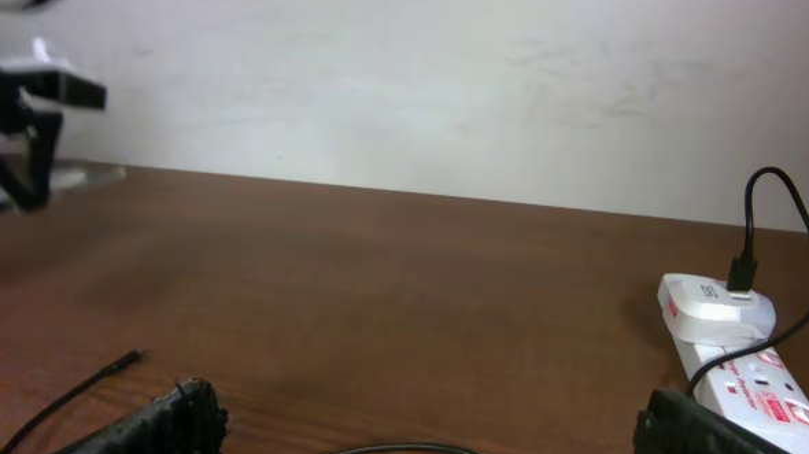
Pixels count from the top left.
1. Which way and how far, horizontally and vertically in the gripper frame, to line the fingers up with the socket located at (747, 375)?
right by 217 mm / down by 141 mm
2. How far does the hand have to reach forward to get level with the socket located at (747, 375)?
172 mm
